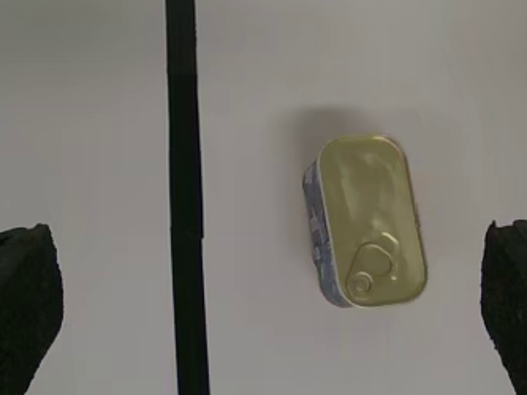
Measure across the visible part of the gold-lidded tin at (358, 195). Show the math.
Actual size ≈ 9.9 cm
Edges: (348, 135), (377, 305)
Size in pixels = sqrt((377 - 348)^2 + (305 - 135)^2) = 172 px
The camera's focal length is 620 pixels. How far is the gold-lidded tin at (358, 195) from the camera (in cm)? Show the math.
Distance = focal length * actual size / size in pixels = 620 * 9.9 / 172 = 35.7 cm
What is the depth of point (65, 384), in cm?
33.9
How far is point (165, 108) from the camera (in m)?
0.387
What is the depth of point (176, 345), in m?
0.359
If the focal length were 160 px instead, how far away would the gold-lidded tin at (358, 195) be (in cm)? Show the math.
Distance = focal length * actual size / size in pixels = 160 * 9.9 / 172 = 9.2 cm
